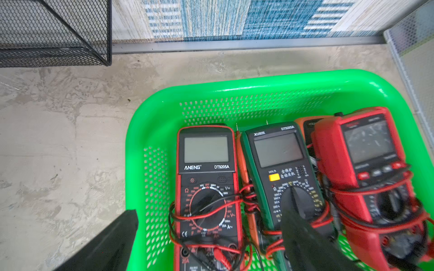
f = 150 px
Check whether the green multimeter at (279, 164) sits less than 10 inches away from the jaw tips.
Yes.

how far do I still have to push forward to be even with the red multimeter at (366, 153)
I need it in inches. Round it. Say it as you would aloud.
Three inches.

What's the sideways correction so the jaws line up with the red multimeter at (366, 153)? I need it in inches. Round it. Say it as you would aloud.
Seven inches to the right.

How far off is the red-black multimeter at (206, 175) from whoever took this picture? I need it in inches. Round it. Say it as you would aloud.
Eight inches.

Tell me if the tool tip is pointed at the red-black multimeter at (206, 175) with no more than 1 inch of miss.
No.

